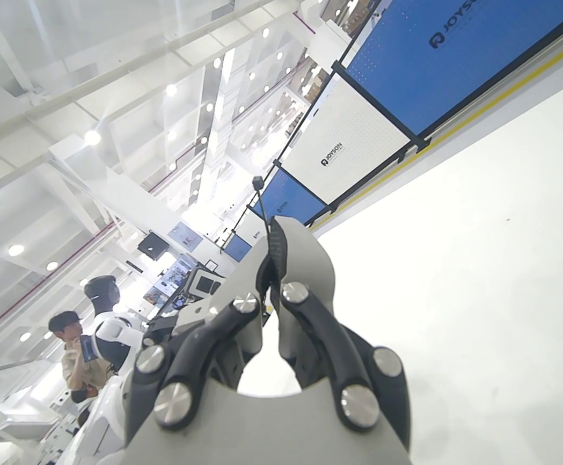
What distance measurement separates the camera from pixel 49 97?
2.59 metres

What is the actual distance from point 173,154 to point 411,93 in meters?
4.39

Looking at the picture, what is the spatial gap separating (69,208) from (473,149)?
15.259ft

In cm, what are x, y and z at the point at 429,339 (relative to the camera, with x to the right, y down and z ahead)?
(15.0, 10.8, 23.8)

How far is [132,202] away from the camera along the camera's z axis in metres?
3.21

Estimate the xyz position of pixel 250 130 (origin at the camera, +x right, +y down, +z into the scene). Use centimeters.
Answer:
(-71.6, -240.4, 567.9)

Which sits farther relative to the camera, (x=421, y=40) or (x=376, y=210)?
(x=421, y=40)

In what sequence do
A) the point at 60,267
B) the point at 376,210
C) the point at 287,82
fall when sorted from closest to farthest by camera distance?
the point at 376,210 → the point at 60,267 → the point at 287,82

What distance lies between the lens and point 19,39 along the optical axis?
2199 mm

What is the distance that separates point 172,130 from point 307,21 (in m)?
3.42

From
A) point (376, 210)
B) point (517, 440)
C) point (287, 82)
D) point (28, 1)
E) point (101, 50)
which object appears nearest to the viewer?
point (517, 440)

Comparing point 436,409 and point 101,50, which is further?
point 101,50

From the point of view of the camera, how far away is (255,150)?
5768 millimetres

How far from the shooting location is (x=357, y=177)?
2.55 meters

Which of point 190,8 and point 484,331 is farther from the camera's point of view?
point 190,8

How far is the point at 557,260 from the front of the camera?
0.19 meters

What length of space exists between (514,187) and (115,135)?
432.0 centimetres

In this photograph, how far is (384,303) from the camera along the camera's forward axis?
1.070 feet

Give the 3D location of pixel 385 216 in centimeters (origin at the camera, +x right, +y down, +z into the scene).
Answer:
(21.6, -3.4, 49.0)

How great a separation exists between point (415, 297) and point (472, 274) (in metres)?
0.07

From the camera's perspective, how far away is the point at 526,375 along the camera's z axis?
16.0 centimetres

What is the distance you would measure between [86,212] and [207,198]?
2.41 metres

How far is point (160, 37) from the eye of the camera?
10.629 feet
